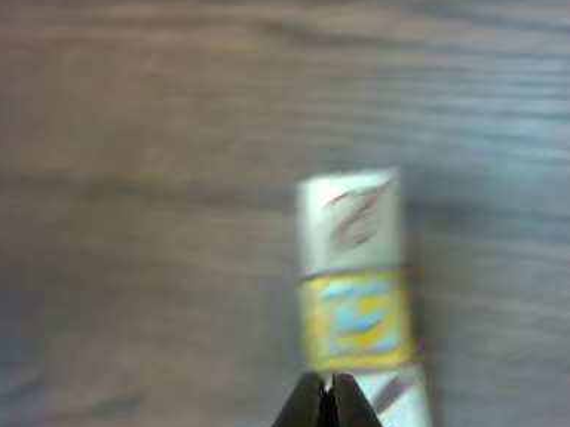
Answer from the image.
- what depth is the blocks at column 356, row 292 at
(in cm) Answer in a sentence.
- The range from the camera to the blocks at column 356, row 292 is 15 cm.
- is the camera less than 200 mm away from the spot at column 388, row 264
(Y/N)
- Y
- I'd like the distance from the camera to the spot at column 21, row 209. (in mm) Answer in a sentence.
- The camera sees the spot at column 21, row 209 at a depth of 226 mm.
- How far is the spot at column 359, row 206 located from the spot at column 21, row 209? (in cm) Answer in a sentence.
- Between the spot at column 359, row 206 and the spot at column 21, row 209, the distance is 16 cm.
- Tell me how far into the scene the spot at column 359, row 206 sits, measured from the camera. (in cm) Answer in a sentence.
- The z-distance from the camera to the spot at column 359, row 206 is 15 cm.
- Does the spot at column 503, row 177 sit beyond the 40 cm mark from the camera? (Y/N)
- N
